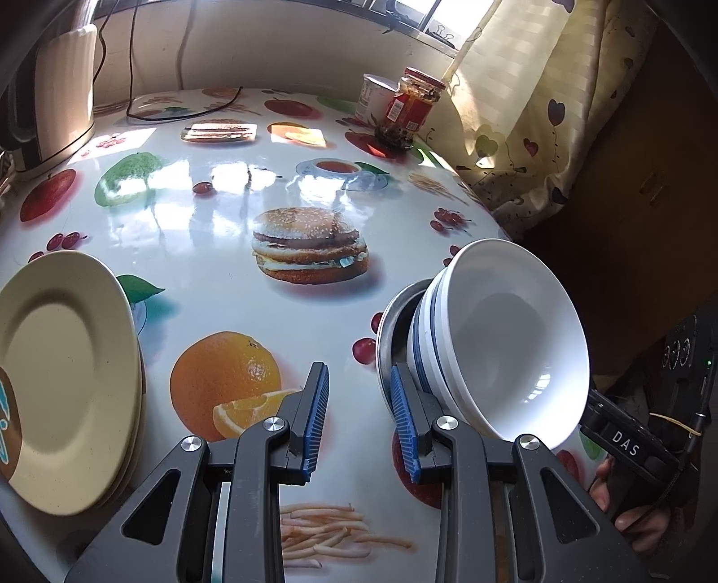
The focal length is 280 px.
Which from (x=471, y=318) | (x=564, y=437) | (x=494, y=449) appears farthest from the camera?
(x=471, y=318)

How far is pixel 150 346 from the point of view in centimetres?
12.5

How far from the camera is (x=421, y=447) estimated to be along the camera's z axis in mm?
71

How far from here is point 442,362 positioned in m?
0.10

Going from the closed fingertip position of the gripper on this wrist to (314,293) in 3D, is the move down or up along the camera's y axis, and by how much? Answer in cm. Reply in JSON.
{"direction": "up", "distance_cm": 4.0}

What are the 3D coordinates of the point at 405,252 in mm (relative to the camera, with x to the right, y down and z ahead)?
(45, -45, 247)

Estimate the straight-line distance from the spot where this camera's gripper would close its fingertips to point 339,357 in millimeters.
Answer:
40

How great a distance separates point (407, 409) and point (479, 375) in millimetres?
89

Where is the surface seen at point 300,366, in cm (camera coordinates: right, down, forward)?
(-3.3, 3.8, 15.6)

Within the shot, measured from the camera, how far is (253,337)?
0.15 m

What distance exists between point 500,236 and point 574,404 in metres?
0.29

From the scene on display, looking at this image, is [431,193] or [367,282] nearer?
[367,282]

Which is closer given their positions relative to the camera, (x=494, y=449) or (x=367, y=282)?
(x=494, y=449)

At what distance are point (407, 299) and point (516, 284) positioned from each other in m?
0.07

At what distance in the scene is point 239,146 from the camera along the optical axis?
9.94 inches

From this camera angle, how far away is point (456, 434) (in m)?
0.07

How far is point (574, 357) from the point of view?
128 millimetres

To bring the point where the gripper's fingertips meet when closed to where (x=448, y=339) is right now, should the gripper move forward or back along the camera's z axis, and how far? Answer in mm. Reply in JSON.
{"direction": "back", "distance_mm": 35}

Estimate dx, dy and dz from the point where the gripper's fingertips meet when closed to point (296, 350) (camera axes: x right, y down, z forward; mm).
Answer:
(-36, -6, 31)

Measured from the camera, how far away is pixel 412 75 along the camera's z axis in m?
0.28

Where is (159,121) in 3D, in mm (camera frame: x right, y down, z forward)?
(-266, -241, 238)

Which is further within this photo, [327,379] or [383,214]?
[383,214]

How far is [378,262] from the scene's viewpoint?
227mm

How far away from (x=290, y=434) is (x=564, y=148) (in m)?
0.69

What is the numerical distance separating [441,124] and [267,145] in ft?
1.35

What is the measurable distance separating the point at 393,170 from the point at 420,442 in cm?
34.2

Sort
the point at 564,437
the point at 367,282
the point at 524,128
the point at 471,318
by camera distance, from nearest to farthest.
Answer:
1. the point at 564,437
2. the point at 471,318
3. the point at 367,282
4. the point at 524,128
